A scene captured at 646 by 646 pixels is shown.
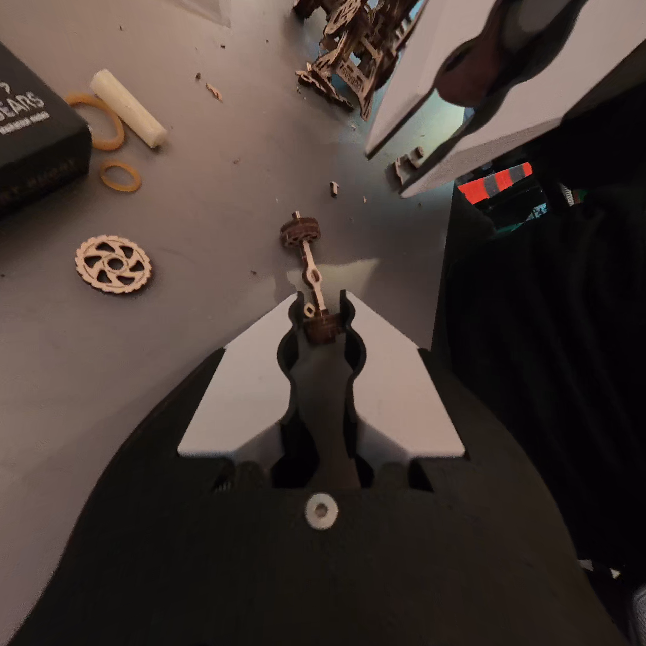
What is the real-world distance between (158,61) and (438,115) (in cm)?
39.2

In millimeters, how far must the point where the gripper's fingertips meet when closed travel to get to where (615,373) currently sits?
235

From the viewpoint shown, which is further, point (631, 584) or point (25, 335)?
point (631, 584)

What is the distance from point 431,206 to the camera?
1.004ft

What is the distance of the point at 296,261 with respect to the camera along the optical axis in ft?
0.527

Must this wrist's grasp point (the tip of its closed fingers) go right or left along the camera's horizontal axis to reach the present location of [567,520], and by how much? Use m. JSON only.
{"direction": "right", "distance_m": 0.214}

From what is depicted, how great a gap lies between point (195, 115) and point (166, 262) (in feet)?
0.265

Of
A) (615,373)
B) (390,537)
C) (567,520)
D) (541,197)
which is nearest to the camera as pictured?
(390,537)

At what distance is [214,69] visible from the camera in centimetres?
14.8

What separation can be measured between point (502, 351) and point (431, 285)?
89 mm

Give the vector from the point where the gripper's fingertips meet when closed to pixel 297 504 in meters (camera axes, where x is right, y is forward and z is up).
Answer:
(-0.005, -0.102, -0.049)

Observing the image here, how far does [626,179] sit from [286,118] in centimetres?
31.9

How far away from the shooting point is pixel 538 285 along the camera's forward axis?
0.250 meters

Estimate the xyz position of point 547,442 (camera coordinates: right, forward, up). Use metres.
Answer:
(0.194, 0.234, -0.103)

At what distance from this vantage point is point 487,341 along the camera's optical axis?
0.264 metres

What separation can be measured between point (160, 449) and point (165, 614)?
3.2 cm

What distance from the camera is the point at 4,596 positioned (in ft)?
0.234

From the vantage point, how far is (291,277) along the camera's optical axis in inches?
6.11

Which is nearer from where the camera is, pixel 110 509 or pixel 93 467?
pixel 110 509

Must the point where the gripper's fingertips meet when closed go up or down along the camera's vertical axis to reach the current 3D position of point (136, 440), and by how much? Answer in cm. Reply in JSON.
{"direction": "down", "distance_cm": 4.4}

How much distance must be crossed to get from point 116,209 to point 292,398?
3.98 inches

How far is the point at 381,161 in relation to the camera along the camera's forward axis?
250 mm

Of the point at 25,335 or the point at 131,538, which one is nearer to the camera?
the point at 131,538

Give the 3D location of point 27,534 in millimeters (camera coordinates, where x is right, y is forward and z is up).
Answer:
(-82, 76, -59)

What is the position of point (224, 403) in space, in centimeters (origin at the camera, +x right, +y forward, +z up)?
(-2.7, 7.4, -2.2)

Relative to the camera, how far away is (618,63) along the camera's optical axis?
99 millimetres

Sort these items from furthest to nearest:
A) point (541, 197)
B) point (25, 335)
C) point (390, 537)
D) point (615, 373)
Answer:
point (541, 197) > point (615, 373) > point (25, 335) > point (390, 537)
